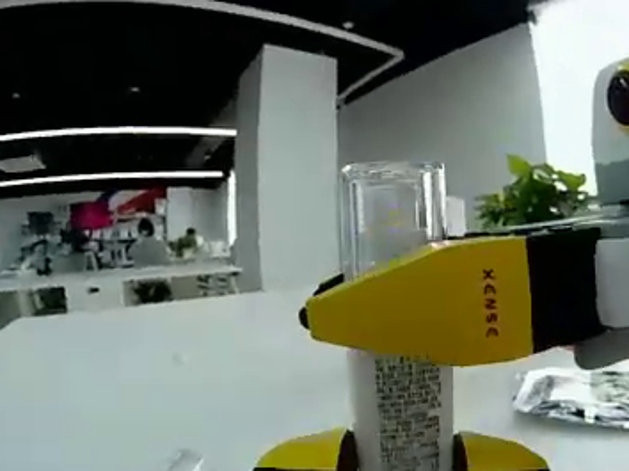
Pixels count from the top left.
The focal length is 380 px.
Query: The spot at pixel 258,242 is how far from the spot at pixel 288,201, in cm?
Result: 40.5 cm
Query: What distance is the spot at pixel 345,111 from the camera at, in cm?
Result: 422.5 cm
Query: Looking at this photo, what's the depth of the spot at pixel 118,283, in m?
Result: 2.103 m
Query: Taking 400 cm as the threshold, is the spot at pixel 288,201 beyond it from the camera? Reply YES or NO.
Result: NO
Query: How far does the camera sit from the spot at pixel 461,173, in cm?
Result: 276.7 cm
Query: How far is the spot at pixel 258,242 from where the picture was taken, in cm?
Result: 288.3 cm
